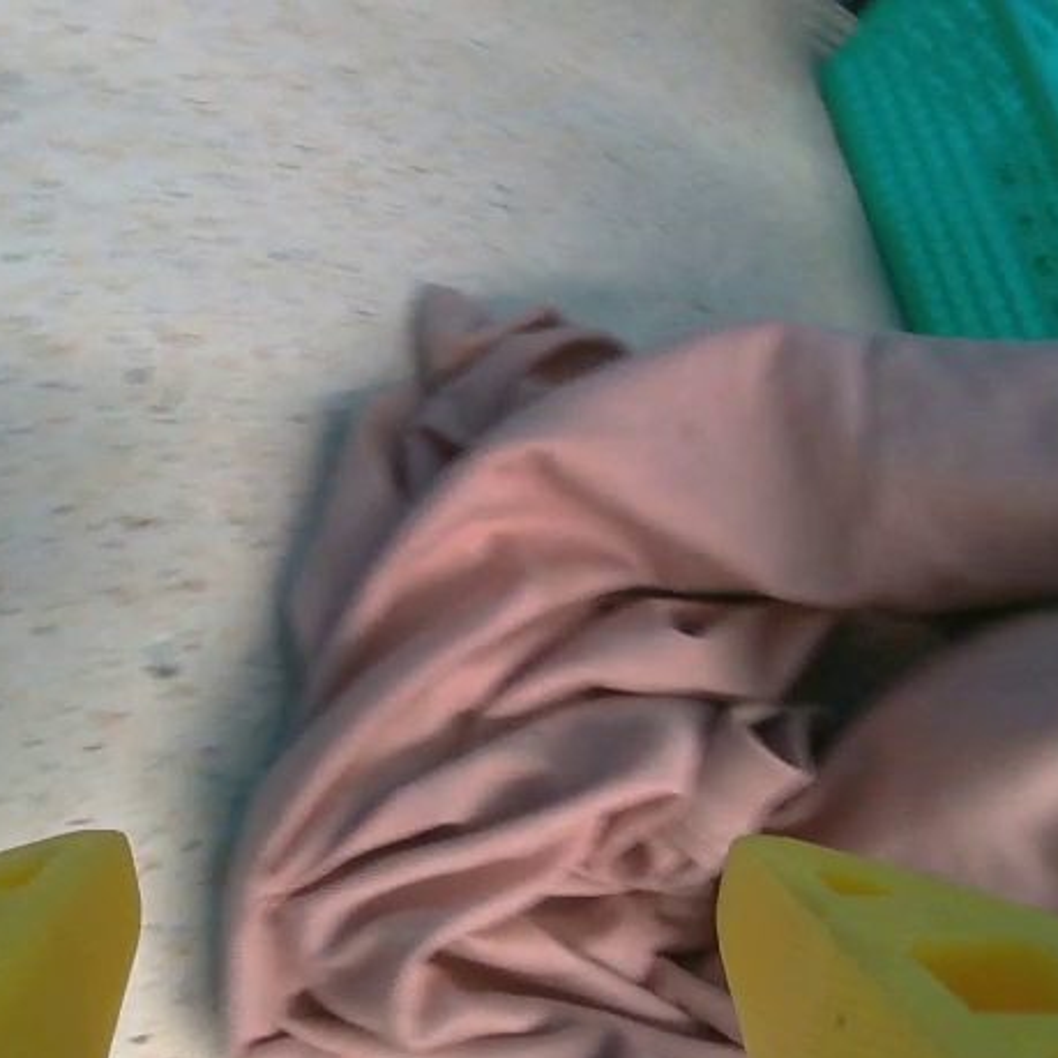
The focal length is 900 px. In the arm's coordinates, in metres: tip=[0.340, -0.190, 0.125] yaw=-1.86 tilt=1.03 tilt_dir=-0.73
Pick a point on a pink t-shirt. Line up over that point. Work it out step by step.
Pink t-shirt: pixel (602, 694)
Spot straight below the gripper: (100, 909)
Error right in the picture ≈ 0.092 m
Error up in the picture ≈ 0.047 m
Picture right, in the arm's axes = (cos(yaw), sin(yaw)) = (cos(-1.86), sin(-1.86)) = (-0.285, -0.958)
Picture up, in the arm's axes = (-sin(yaw), cos(yaw)) = (0.958, -0.285)
Move = error right * picture right + error up * picture up = 0.092 * (-0.285, -0.958) + 0.047 * (0.958, -0.285) = (0.019, -0.102) m
Goal = tip + move = (0.340, -0.190) + (0.019, -0.102) = (0.359, -0.292) m
Distance to move = sqrt(0.019^2 + (-0.102)^2) = 0.104 m
Lined up already (within 0.02 m)? 0.104 >= 0.02, so no
